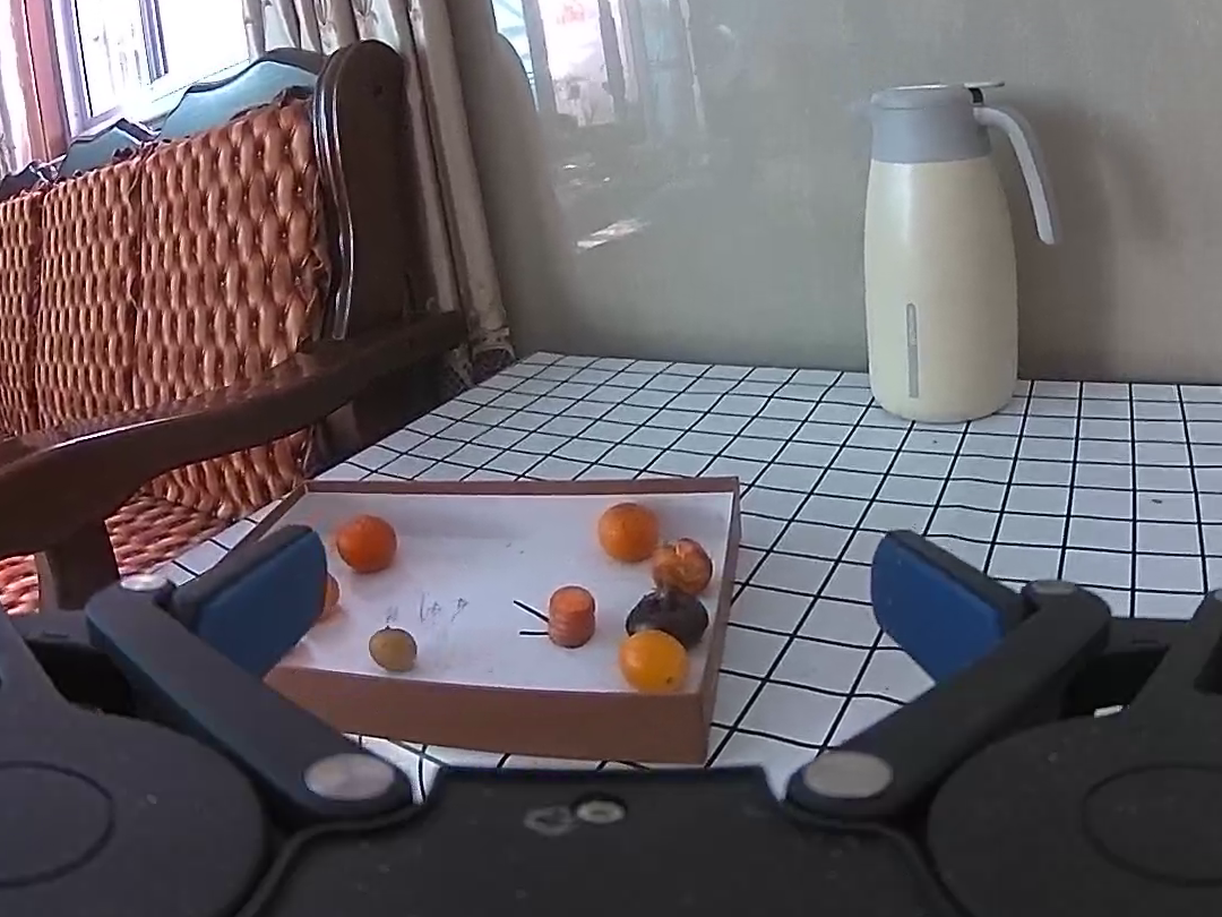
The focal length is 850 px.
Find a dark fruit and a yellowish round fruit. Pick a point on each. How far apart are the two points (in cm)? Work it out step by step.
Dark fruit: at (668, 616), depth ~ 44.6 cm
Yellowish round fruit: at (390, 650), depth ~ 45.7 cm
Offset across the image ~ 16.1 cm
Depth offset = 45.7 - 44.6 = 1.1 cm
Distance = sqrt(offset across the image**2 + depth offset**2) = sqrt(16.1**2 + 1.1**2) = 16.1 cm
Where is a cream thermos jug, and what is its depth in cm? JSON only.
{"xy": [945, 259], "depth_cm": 63.2}
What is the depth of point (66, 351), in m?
1.356
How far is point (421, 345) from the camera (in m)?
0.962
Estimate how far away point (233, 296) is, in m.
1.018
